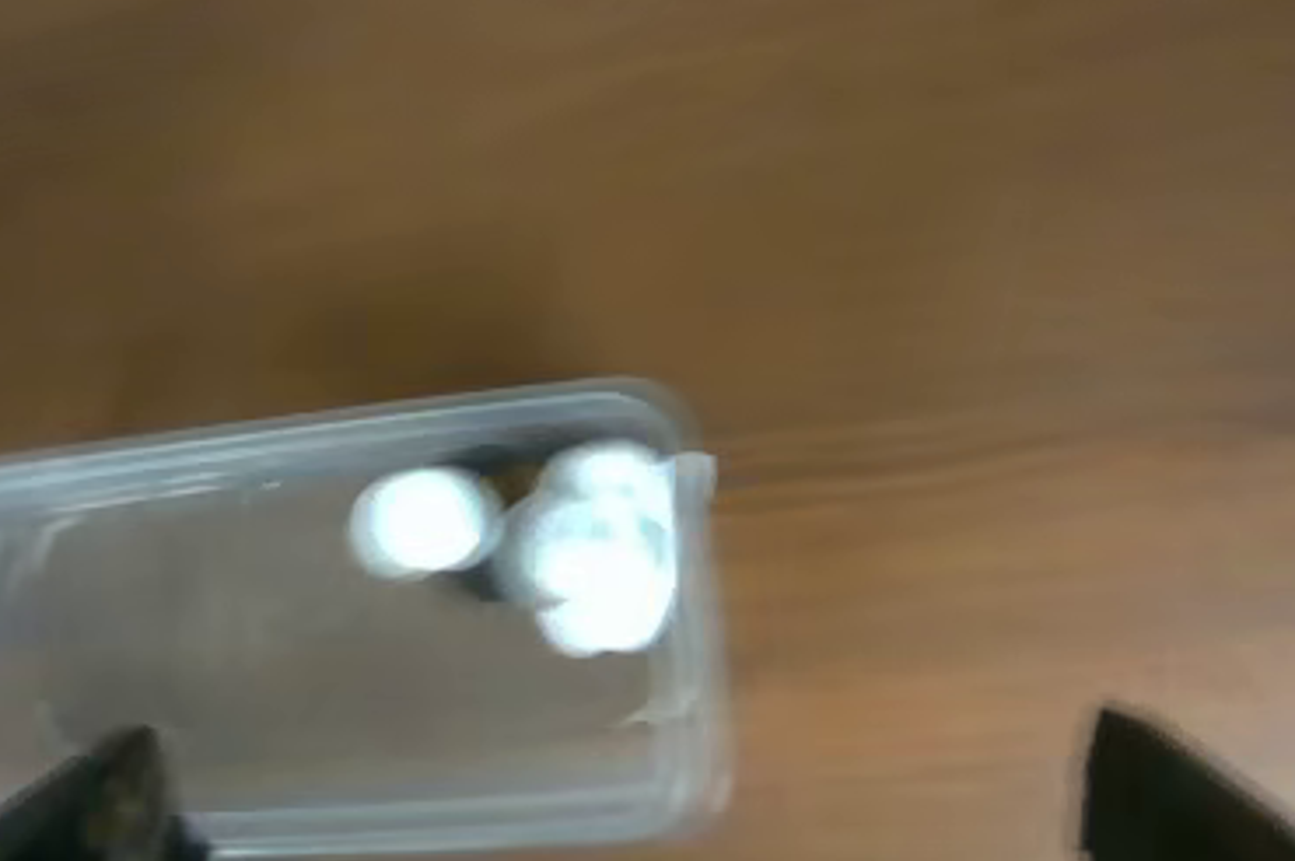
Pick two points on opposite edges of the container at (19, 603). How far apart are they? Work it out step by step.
True span ≈ 17.3 cm
Edge pixels: (226, 429), (248, 859)
Span in pixels = sqrt((248 - 226)^2 + (859 - 429)^2) = 431 px
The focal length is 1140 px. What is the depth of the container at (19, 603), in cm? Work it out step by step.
Distance = focal length * true span / span in pixels = 1140 * 17.3 / 431 = 45.8 cm
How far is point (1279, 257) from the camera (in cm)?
39.1
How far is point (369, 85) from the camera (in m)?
0.478
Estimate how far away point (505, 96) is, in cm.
46.3
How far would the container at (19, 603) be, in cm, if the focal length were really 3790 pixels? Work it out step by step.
Distance = focal length * true span / span in pixels = 3790 * 17.3 / 431 = 152.1 cm
